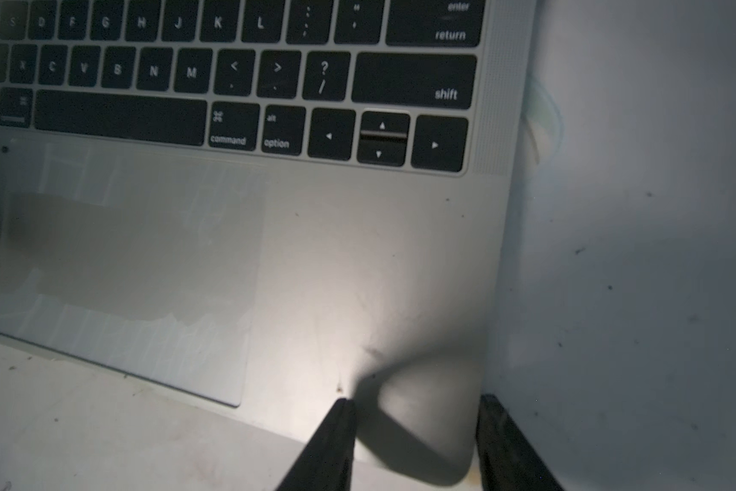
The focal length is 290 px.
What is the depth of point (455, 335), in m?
0.094
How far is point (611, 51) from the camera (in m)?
0.091
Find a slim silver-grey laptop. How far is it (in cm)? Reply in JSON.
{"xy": [254, 141], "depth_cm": 11.1}
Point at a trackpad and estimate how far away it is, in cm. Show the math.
Position in the image: (132, 240)
Edge pixels: (111, 367), (140, 151)
Apparent size = √((140 - 111)² + (367 - 151)²) = 218 px
Real size ≈ 8.9 cm
Distance = focal length × real size / apparent size = 290 × 8.9 / 218 = 11.8 cm
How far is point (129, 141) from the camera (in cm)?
12.3
